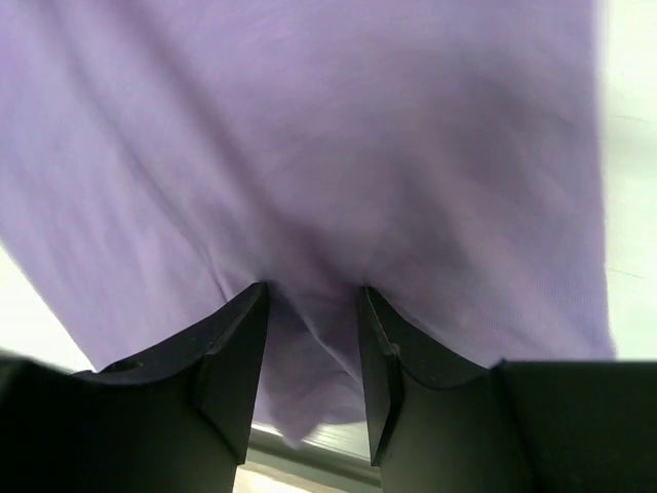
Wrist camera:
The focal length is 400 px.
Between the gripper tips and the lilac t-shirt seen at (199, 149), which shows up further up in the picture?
the lilac t-shirt seen at (199, 149)

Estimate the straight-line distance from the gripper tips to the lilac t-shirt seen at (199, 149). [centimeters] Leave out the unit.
6.5

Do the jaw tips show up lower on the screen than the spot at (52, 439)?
no

